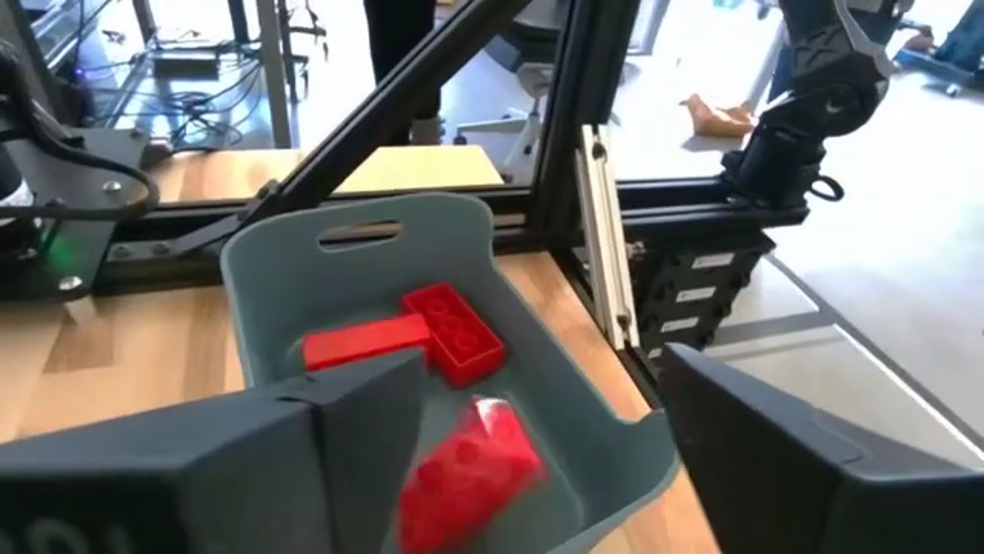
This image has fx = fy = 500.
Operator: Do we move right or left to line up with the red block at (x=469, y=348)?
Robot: I'd say left.
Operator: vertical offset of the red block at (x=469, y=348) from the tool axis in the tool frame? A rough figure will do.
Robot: It's 7 cm down.
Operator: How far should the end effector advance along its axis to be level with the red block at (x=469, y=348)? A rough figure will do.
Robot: 15 cm forward.
